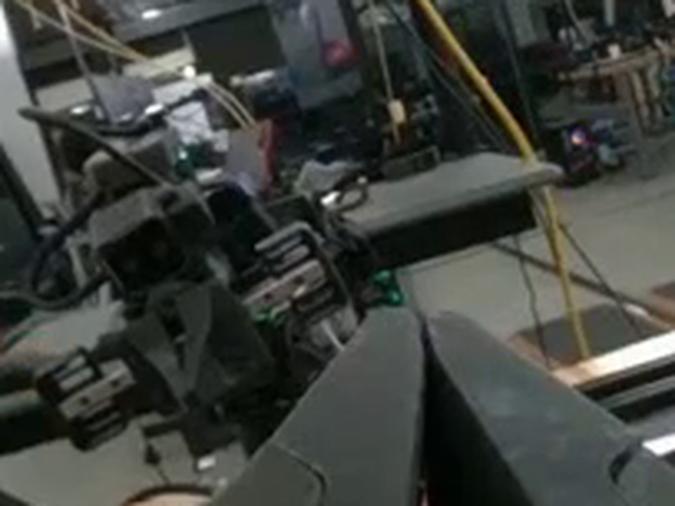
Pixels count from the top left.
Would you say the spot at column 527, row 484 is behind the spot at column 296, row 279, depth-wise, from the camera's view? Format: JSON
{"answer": false}
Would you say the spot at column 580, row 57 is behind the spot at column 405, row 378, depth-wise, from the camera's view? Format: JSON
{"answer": true}
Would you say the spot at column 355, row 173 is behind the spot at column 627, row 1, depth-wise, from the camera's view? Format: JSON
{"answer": false}
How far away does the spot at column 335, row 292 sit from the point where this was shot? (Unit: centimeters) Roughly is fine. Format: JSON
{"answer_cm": 63}
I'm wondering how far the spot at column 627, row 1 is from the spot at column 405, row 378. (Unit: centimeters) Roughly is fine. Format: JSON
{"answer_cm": 564}
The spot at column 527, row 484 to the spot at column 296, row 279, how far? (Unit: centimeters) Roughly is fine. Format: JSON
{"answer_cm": 56}
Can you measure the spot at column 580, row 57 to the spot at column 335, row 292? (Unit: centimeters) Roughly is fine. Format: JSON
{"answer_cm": 505}
